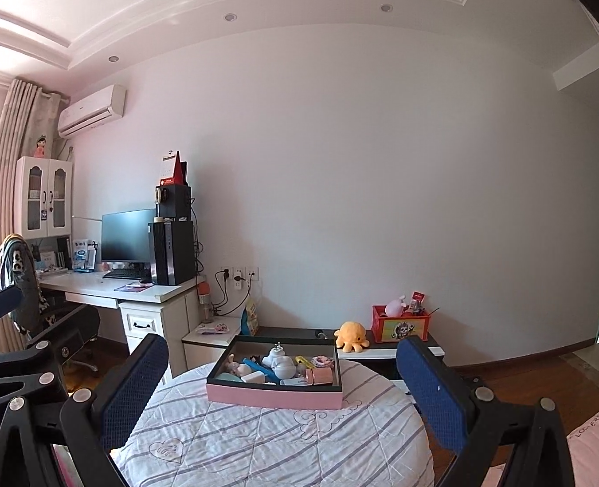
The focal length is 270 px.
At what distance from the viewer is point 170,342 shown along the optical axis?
128.7 cm

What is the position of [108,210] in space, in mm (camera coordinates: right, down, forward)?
(-1535, -296, 1818)

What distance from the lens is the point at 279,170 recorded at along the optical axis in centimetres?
167.9

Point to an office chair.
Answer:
(22, 288)

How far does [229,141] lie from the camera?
1701 millimetres

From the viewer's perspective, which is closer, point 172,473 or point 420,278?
point 172,473

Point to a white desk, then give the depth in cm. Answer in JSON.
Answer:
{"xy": [117, 289], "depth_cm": 132.2}

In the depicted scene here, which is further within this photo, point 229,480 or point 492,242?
point 492,242

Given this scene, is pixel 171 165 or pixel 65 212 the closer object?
pixel 171 165

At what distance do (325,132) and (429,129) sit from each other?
712 millimetres

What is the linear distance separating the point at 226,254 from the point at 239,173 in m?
0.532

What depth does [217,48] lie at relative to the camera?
5.496 ft

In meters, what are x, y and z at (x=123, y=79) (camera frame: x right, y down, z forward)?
(-1.555, -1.532, 1.767)

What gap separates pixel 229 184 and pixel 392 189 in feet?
3.416

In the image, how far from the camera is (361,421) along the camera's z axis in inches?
16.96

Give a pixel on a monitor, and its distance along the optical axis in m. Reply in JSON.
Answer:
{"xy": [128, 235], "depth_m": 1.630}

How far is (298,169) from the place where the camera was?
1669mm

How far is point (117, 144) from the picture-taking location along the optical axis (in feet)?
5.881

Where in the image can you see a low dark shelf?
(285, 333)

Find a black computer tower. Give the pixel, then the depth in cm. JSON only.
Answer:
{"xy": [172, 250], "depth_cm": 141.8}

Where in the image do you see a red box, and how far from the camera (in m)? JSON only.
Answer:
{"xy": [400, 328], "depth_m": 1.443}

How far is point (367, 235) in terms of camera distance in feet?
5.409

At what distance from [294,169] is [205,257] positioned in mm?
812
